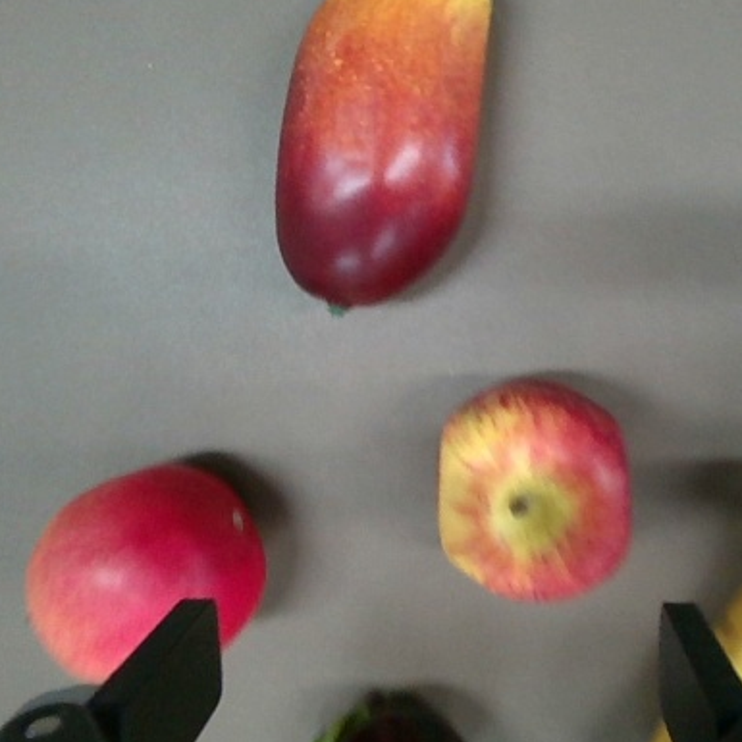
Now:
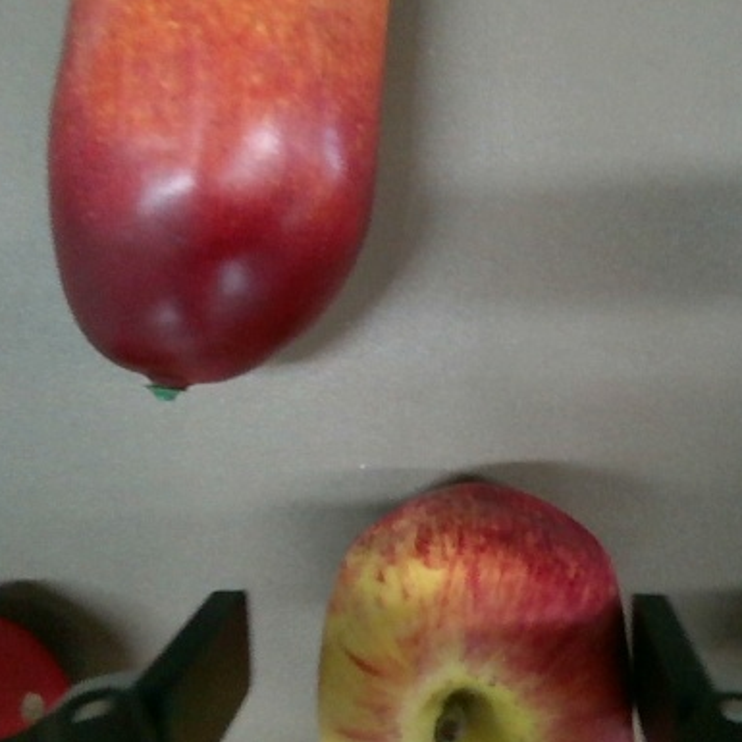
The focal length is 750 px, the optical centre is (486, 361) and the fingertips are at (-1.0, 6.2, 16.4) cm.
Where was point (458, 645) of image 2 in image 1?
[527, 457]
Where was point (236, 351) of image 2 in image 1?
[385, 285]
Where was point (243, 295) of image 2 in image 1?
[395, 249]
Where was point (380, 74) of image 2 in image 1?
[480, 113]
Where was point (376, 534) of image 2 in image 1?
[468, 403]
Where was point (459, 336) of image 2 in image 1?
[520, 285]
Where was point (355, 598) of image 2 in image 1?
[463, 430]
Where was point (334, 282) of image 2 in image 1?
[448, 242]
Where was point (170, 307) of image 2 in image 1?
[352, 255]
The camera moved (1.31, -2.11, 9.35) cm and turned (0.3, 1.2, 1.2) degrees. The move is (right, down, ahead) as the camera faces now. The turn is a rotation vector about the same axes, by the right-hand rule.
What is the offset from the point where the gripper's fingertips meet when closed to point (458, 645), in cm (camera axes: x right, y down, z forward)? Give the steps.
Same point in image 1: (527, 457)
Lens distortion: small
With the camera's turn undone = (527, 457) rotated by (-0.3, -1.2, -1.2) degrees = (513, 460)
Shift in y = 460 - 645 = -185 px
Pixels from centre = 460 - 361 = 99 px
Depth = (focal length * move down - pixels from centre * move ahead) / shift = (750 * (-2.11) - 99 * 9.35) / (-185) = (-1582.5 - 925.65) / (-185) = -2508.15 / (-185) = 13.6 cm
Right of the camera = (x - centre x) * depth / focal length = (458 - 486) * 13.6 / 750 = -0.5 cm
Down from the camera = (y - centre y) * depth / focal length = (645 - 361) * 13.6 / 750 = 5.1 cm
From the fingertips = (right, down, depth) - fingertips = (-0.5, 5.1, 13.6) - (-1.0, 6.2, 16.4) = (0.5, -1.1, -2.8) cm
Is that point where the fingertips would close? maybe
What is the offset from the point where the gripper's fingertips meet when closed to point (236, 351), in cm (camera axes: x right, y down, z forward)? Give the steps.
Same point in image 1: (385, 285)
Lens distortion: small
With the camera's turn undone = (385, 285) rotated by (-0.3, -1.2, -1.2) degrees = (367, 291)
Shift in x = 367 - 236 = 131 px
Pixels from centre = 367 - 486 = -119 px
Depth = (focal length * move right - pixels from centre * move ahead) / shift = (750 * 1.31 - (-119) * 9.35) / 131 = (982.5 - (-1112.65)) / 131 = 2095.15 / 131 = 16.0 cm
Right of the camera = (x - centre x) * depth / focal length = (236 - 486) * 16.0 / 750 = -5.3 cm
Down from the camera = (y - centre y) * depth / focal length = (351 - 361) * 16.0 / 750 = -0.2 cm
From the fingertips = (right, down, depth) - fingertips = (-5.3, -0.2, 16.0) - (-1.0, 6.2, 16.4) = (-4.3, -6.4, -0.4) cm
Is that point where the fingertips would close? no
